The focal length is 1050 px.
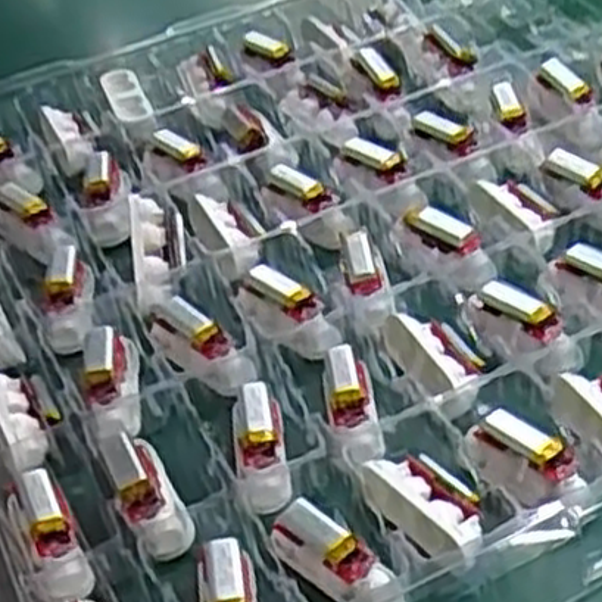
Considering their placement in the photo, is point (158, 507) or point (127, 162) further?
point (127, 162)

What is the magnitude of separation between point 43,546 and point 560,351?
0.752ft

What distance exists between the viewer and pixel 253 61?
684 millimetres

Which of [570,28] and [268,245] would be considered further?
[570,28]

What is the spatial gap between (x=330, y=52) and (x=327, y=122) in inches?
2.78

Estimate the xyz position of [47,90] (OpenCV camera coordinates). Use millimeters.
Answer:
(-151, -124, 675)

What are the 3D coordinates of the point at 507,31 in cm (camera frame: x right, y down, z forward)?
(13.3, -17.1, 69.7)

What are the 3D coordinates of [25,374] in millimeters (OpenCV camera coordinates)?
(-126, 35, 497)

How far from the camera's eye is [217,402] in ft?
1.59

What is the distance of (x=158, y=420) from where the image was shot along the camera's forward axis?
1.576 feet

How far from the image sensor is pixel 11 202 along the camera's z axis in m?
0.59

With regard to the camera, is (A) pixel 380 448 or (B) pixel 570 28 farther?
(B) pixel 570 28

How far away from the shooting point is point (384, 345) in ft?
1.58

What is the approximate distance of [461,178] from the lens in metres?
0.56

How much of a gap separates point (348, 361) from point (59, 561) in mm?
143

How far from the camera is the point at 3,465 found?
0.45 m

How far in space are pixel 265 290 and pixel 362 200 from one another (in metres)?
0.08

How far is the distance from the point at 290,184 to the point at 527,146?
12.7 centimetres

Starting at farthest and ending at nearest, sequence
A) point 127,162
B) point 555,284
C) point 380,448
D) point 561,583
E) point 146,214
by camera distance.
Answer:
point 127,162
point 146,214
point 555,284
point 380,448
point 561,583

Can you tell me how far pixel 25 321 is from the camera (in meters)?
0.51

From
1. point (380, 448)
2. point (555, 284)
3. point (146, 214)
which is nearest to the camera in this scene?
point (380, 448)

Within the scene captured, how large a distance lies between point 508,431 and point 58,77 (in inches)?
15.41

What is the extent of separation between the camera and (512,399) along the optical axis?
44.0cm
